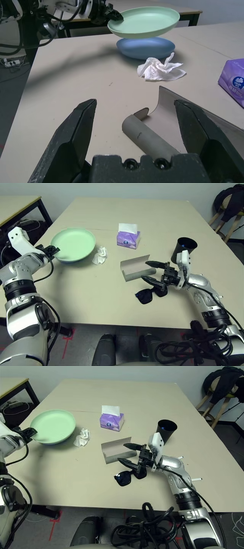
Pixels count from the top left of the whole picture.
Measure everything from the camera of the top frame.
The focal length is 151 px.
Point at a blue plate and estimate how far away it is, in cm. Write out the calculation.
Location: (145, 47)
Edge pixels: (118, 50), (174, 47)
Span in pixels = √((174 − 118)² + (50 − 47)²) = 56 px
True span ≈ 17.7 cm
Distance from the camera = focal length × true span / span in pixels = 151 × 17.7 / 56 = 47.7 cm
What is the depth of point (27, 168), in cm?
18.5
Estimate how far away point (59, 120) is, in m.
0.251
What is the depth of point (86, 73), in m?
0.381
